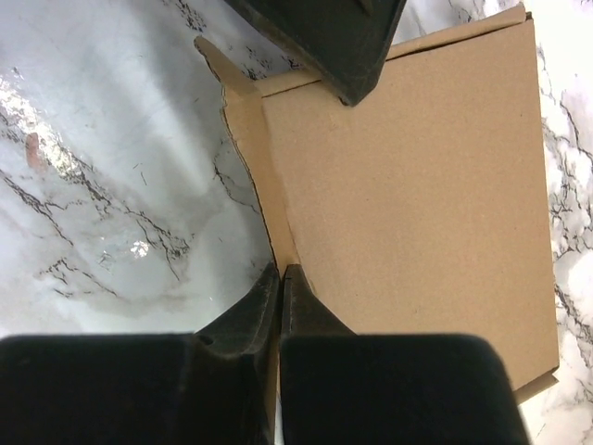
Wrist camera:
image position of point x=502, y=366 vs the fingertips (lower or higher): lower
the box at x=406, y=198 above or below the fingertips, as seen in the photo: above
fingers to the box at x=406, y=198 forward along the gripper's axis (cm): 3.0
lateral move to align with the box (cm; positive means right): 5.4
